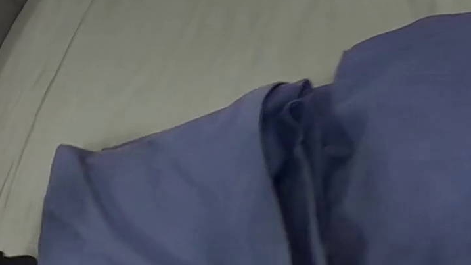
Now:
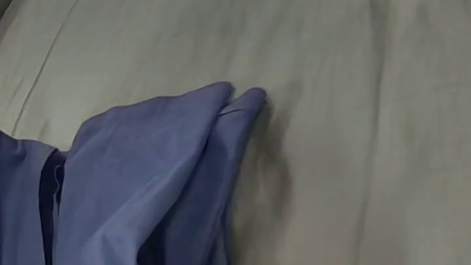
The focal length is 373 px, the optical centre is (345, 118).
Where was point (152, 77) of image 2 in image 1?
[178, 67]
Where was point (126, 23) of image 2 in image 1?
[150, 14]
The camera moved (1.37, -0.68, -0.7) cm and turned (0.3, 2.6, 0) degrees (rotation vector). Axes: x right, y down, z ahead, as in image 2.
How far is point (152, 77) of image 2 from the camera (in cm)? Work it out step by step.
Match in image 1: (178, 67)
Lens distortion: too large to triangulate
Depth ≈ 30.0 cm
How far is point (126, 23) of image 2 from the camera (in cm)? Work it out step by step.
Match in image 1: (150, 14)
Lens distortion: too large to triangulate
Depth ≈ 36.9 cm
